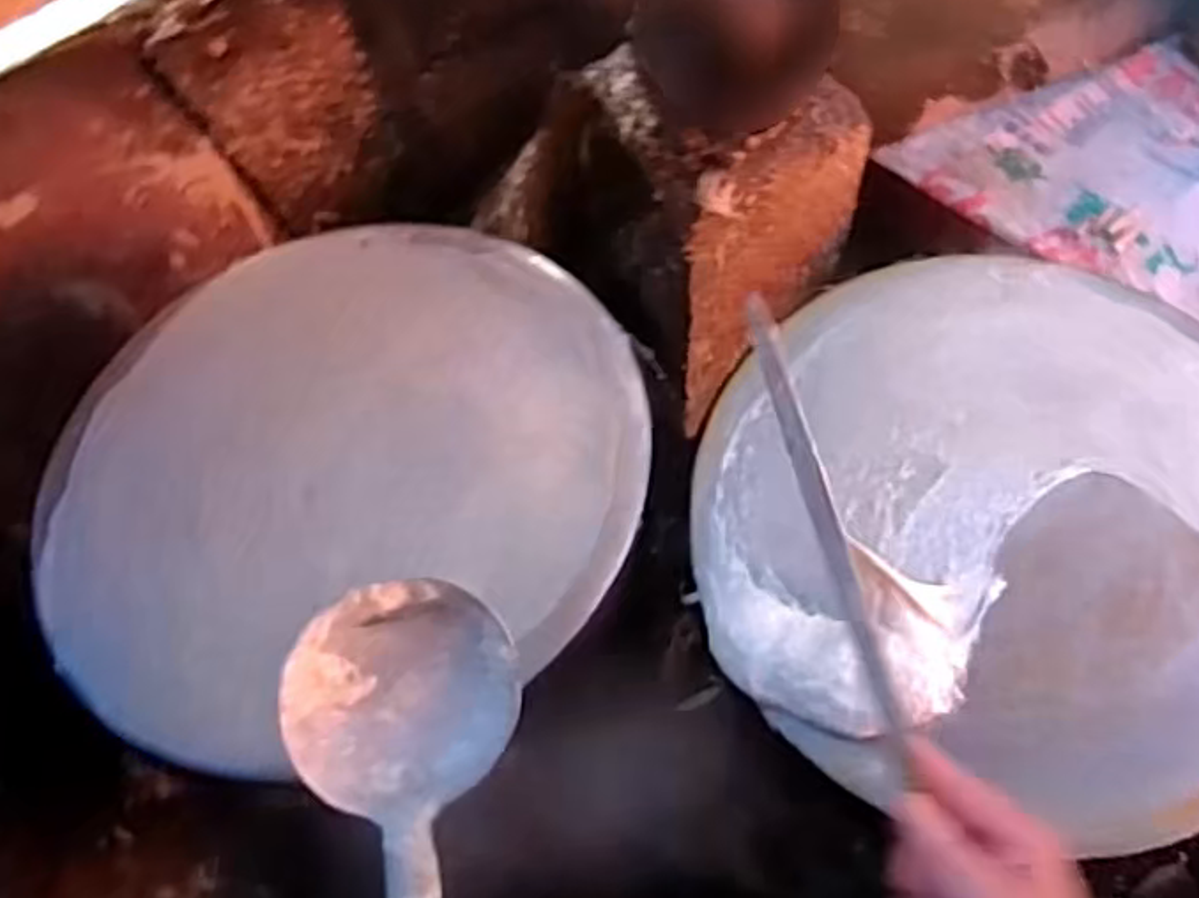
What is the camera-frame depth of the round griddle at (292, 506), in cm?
66.0
